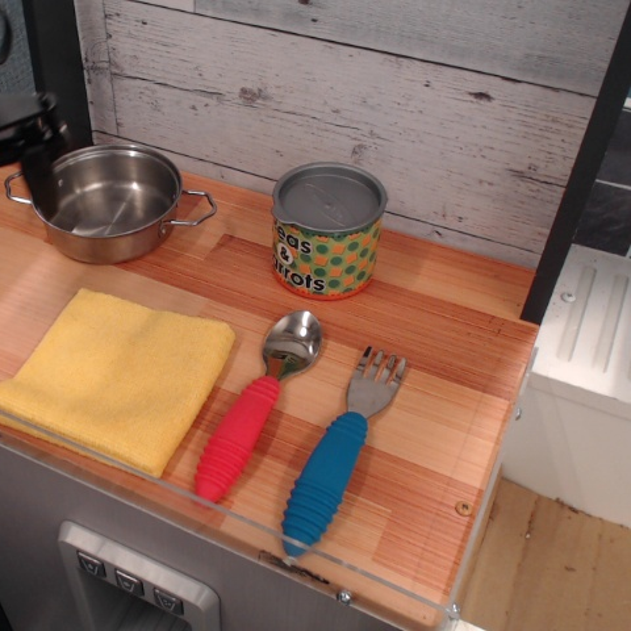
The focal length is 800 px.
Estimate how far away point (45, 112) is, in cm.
39.6
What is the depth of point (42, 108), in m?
0.396
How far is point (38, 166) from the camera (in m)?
0.410
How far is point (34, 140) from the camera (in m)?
0.404
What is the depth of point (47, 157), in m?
0.414
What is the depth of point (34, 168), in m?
0.410
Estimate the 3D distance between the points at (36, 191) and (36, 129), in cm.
3.4
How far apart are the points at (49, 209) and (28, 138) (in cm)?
4.4
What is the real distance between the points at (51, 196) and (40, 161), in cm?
2.5
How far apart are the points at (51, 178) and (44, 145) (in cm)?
1.8
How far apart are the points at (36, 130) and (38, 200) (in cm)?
4.0
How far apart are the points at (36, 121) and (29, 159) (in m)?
0.020
